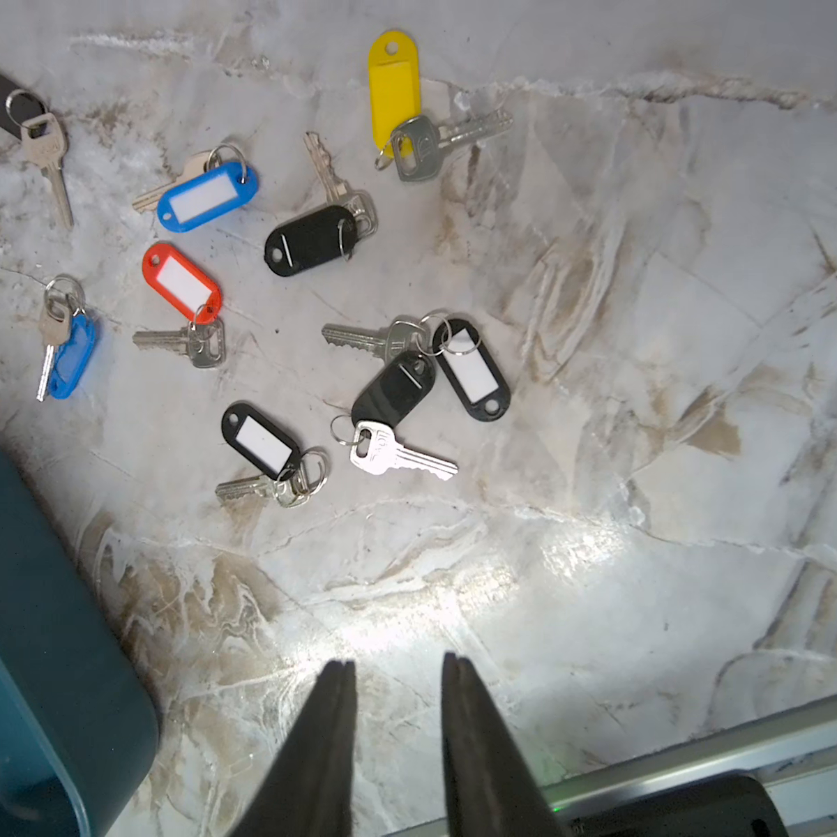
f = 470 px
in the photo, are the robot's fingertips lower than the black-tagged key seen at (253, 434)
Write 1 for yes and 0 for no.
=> 1.
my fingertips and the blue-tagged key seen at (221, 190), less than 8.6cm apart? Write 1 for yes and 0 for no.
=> 0
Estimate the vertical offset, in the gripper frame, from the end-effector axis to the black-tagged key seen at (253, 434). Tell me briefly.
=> You'd move 2.6cm down.
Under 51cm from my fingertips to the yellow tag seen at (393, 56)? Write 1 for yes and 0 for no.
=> 1
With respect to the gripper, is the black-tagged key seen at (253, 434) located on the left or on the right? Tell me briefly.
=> My answer: left.
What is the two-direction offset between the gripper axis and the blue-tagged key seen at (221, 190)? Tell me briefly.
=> Shift 8.6cm left and 7.8cm up.
